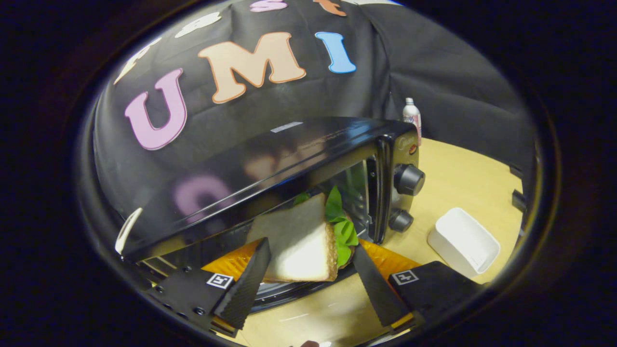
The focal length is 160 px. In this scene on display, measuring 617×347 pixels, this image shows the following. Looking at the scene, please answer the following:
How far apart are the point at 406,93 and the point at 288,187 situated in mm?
982

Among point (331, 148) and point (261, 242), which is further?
point (261, 242)

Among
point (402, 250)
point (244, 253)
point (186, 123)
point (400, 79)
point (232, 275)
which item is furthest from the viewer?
point (400, 79)

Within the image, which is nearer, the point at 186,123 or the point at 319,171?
the point at 319,171

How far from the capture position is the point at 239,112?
442 mm

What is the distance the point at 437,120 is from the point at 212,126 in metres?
1.07

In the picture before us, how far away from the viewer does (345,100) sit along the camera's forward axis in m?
0.58

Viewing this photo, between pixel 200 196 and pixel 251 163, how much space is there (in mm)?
49

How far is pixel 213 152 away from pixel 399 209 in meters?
0.55

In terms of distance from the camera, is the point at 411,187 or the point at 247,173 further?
the point at 411,187

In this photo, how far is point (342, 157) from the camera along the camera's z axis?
91 mm

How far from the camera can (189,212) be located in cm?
7.2

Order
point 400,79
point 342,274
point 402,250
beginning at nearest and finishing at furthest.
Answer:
1. point 342,274
2. point 402,250
3. point 400,79

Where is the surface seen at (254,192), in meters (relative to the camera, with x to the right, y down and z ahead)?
(-0.029, 0.007, 0.075)

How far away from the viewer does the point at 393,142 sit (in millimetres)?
100

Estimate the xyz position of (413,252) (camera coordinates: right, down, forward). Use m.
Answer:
(0.153, 0.126, 0.178)

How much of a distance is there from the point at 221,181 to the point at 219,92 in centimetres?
49.1

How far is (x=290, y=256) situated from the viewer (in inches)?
4.72

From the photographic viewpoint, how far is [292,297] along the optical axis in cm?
14.0

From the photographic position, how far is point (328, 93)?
54.0 cm

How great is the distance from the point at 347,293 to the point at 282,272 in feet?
0.39

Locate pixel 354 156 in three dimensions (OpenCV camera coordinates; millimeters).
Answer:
(26, -17, 96)

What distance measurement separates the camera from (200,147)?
0.43m
